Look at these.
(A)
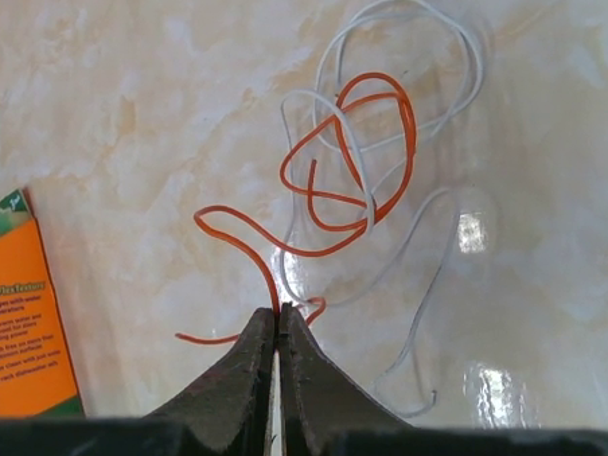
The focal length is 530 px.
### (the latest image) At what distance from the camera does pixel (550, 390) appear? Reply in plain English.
Pixel (550, 390) is at a depth of 7.1 in.

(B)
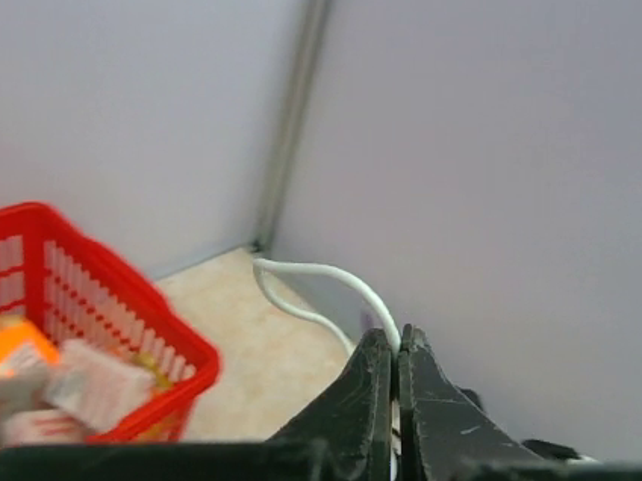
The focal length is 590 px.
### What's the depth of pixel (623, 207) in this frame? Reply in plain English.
Pixel (623, 207) has a depth from the camera of 27.1 in.

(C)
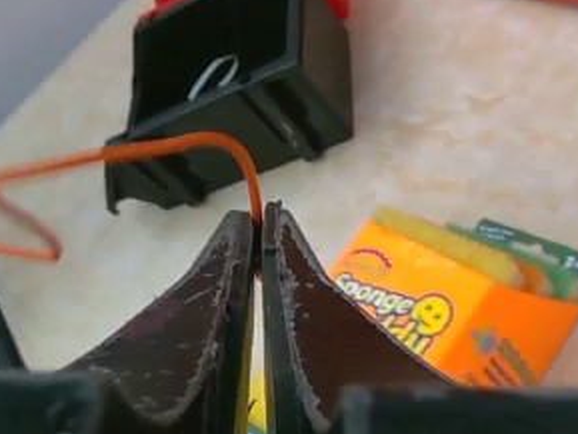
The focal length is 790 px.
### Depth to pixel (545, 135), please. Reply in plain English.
The distance from the camera to pixel (545, 135) is 15.7 in.

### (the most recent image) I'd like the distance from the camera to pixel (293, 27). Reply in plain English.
The picture puts pixel (293, 27) at a depth of 17.0 in.

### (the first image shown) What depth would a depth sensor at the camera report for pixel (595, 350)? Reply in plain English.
Relative to the camera, pixel (595, 350) sits at a depth of 6.8 in.

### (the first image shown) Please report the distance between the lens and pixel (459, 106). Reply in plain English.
The distance between the lens and pixel (459, 106) is 7.5 in.

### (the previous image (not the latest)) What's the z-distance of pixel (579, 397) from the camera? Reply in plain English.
The depth of pixel (579, 397) is 31.7 in.

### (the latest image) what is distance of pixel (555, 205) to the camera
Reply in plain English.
From the lens, pixel (555, 205) is about 14.8 in away.

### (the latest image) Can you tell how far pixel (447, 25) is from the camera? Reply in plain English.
The z-distance from the camera to pixel (447, 25) is 19.2 in.

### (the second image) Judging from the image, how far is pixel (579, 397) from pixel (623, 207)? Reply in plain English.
The real-world distance between pixel (579, 397) and pixel (623, 207) is approximately 11.5 in.

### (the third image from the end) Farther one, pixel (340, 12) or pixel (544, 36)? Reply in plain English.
Of pixel (340, 12) and pixel (544, 36), the one sitting further away is pixel (340, 12).

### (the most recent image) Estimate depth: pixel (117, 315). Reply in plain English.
Pixel (117, 315) appears at a camera distance of 19.9 in.

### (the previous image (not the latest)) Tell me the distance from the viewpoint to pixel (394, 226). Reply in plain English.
Pixel (394, 226) has a depth from the camera of 37.3 in.

